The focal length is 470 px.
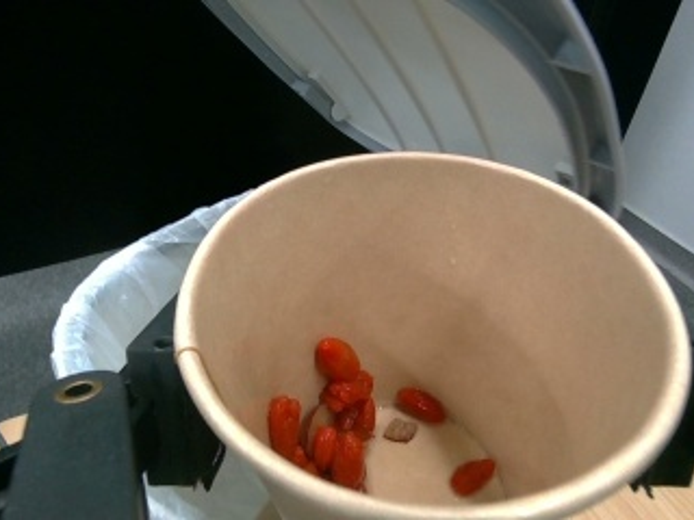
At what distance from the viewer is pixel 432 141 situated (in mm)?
232

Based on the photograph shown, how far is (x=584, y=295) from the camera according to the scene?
0.089 metres

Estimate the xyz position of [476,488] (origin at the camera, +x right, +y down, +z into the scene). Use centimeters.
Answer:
(3.4, 6.1, 12.4)

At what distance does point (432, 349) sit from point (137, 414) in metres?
0.097

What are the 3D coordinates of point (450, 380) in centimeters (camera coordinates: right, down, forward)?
(3.3, 3.8, 14.8)

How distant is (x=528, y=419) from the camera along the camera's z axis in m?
0.112

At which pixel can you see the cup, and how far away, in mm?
[508,282], 113 mm

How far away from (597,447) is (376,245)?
68 millimetres

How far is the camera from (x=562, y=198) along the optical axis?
9.1 cm

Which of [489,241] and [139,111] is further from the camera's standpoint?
[139,111]

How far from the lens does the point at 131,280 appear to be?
0.776ft

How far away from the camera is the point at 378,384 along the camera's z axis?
15.8 centimetres

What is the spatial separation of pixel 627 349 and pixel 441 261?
5.6 centimetres

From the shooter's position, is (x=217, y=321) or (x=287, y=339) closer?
(x=217, y=321)

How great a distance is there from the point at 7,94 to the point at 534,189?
1081 millimetres

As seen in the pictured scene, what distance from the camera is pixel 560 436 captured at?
0.093m

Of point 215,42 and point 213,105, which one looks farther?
point 213,105

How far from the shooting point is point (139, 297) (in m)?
0.242
